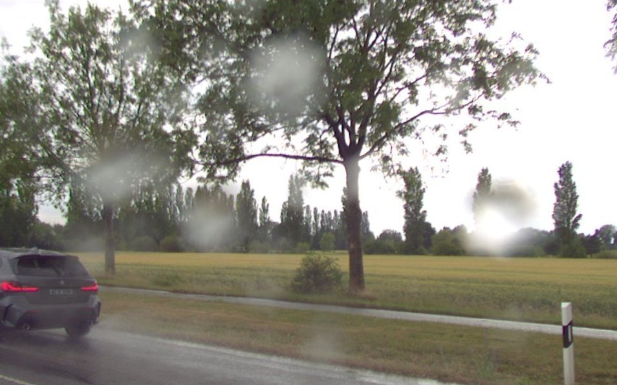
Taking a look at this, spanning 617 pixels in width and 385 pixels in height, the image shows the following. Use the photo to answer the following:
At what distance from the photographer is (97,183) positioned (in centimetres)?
3119

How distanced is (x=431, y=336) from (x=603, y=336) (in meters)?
3.66

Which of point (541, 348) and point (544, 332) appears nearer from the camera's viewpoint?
point (541, 348)

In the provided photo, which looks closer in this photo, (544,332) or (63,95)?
(544,332)

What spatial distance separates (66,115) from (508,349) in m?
23.0

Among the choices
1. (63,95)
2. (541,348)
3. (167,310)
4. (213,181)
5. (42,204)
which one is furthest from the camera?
(63,95)

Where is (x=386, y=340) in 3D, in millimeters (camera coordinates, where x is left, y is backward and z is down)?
(-1329, -11051, 2476)

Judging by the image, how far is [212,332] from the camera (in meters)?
12.0

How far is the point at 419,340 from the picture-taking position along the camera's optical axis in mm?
11068

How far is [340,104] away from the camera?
1432 centimetres

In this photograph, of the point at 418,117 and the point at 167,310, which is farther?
the point at 418,117

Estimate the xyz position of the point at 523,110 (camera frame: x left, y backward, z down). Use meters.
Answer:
(-6.72, -20.97, -2.46)

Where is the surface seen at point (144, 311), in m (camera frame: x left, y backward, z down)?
(2.31, -8.87, 1.63)

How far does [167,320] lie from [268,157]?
8783 millimetres

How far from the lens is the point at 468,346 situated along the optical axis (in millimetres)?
10430

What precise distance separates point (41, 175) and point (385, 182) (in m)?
15.0

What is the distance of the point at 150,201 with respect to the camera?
29.4 metres

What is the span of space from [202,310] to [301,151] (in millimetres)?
8910

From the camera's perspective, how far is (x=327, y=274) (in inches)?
858

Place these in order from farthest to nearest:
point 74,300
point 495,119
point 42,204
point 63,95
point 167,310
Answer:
point 63,95
point 42,204
point 495,119
point 167,310
point 74,300

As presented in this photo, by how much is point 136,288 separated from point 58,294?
1.10 m

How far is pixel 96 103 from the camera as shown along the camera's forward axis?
27595 millimetres

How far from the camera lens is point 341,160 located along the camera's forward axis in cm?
2081
